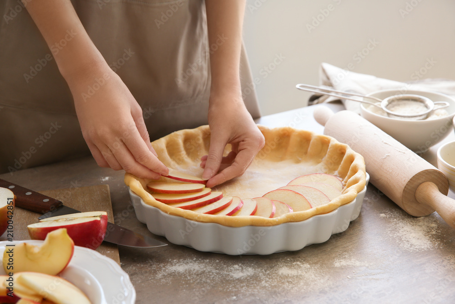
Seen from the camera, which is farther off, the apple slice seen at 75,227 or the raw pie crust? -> raw pie crust
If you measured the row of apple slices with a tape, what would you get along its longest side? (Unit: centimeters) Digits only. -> 20.2
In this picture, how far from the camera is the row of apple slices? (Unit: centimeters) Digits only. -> 55.0
